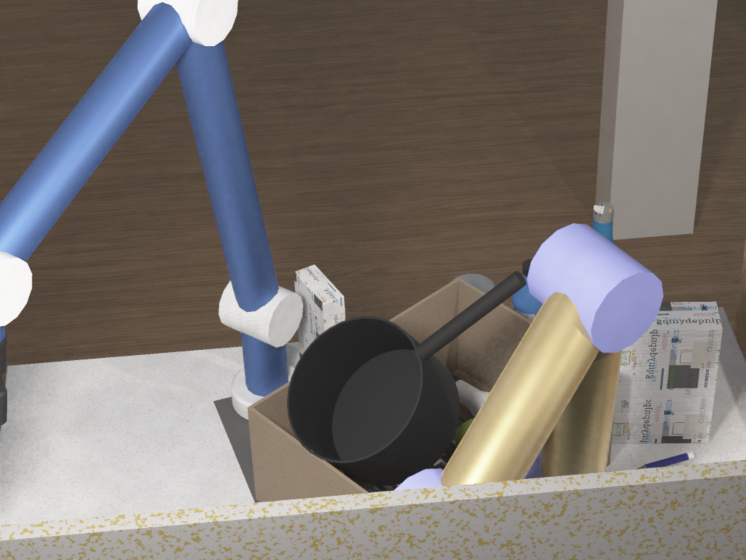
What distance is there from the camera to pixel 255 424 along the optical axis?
7.621ft

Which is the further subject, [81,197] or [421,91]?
[421,91]

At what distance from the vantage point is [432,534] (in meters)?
1.656

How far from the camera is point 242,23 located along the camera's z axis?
16.463 feet

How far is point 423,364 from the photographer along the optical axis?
7.287 feet

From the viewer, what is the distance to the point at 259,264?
2380mm

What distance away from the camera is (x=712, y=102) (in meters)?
4.614

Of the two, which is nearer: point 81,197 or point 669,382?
point 669,382

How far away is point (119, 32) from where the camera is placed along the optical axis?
499.7 centimetres

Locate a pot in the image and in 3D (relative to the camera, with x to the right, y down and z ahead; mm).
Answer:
[379,394], at (9, 155, 2363)

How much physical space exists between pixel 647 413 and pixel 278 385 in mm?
531

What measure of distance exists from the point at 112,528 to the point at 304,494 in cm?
70.9

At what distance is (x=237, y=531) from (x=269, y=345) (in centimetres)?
86.7

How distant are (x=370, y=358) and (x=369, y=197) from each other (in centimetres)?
194.2

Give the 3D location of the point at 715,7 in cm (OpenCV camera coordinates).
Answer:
(74.1, -59.0, 377.7)

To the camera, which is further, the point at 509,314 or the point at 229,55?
the point at 229,55

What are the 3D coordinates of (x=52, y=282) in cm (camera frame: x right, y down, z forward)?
(-74.9, 0.6, 406.8)

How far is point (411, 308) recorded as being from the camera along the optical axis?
2.477 m
